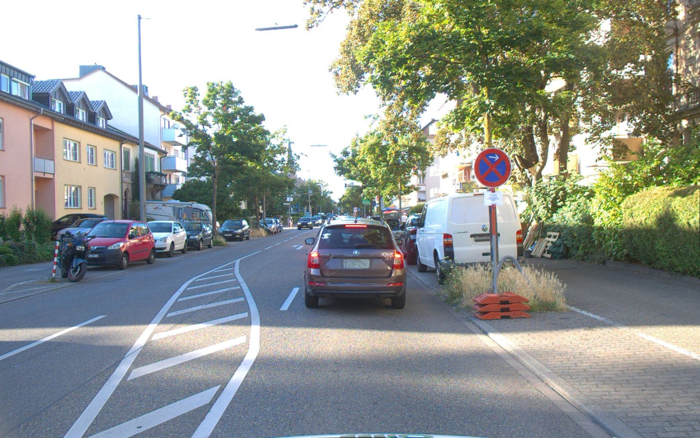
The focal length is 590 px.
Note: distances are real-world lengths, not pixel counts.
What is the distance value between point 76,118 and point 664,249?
41.3 metres

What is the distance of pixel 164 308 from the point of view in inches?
399

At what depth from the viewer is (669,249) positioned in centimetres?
1219

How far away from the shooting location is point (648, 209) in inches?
505

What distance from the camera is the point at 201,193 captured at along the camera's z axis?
184ft

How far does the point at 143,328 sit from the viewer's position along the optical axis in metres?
8.36

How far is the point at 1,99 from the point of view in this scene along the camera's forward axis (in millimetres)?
31123

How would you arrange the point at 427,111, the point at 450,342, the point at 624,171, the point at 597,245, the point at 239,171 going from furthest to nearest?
the point at 239,171 → the point at 427,111 → the point at 597,245 → the point at 624,171 → the point at 450,342

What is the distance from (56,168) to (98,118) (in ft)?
32.1

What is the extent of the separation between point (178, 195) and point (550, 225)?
43.2m

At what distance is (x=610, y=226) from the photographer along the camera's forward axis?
1489 centimetres

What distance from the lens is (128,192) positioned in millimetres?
51292

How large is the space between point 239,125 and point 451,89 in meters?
24.3

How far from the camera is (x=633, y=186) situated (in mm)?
14624

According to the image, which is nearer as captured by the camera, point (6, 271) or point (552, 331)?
point (552, 331)

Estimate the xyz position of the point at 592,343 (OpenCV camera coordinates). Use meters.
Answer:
(2.82, 1.46, 7.02)

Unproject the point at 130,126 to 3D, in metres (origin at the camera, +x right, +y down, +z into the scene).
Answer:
(-23.01, -8.66, 60.06)

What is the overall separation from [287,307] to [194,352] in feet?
11.6

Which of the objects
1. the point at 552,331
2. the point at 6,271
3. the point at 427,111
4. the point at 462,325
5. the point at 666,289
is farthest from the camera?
the point at 427,111

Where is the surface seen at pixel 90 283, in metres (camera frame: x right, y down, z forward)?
(-6.98, 1.70, 15.52)

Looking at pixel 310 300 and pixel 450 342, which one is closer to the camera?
pixel 450 342

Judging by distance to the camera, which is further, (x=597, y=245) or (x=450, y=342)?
(x=597, y=245)

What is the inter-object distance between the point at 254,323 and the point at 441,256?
5814 mm
